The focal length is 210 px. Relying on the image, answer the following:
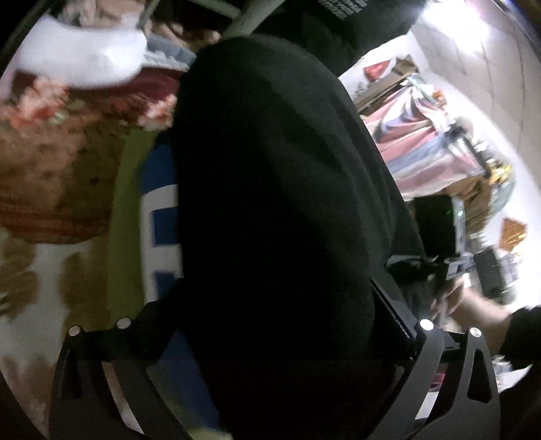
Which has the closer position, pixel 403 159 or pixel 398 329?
pixel 398 329

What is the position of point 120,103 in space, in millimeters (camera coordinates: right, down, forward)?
(-231, -181, 208)

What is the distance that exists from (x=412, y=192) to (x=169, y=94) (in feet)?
7.301

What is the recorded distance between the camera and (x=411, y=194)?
5.920 feet

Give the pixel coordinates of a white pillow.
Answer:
[80, 58]

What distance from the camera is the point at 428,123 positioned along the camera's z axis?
5.354ft

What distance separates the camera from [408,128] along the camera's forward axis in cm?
187.1

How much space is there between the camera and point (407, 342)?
63mm

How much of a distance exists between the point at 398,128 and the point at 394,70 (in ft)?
4.483

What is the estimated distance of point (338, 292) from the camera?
7.4 centimetres

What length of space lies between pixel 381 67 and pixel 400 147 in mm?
1902

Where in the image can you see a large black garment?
(277,203)

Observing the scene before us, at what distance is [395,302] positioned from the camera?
8.5cm

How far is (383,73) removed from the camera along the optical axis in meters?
2.490

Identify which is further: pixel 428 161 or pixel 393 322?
pixel 428 161

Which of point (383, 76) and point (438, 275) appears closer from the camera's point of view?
point (438, 275)

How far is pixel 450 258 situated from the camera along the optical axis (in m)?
0.160

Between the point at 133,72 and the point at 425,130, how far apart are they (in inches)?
99.05

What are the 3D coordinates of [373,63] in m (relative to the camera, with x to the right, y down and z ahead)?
(1.719, -2.780, 2.511)
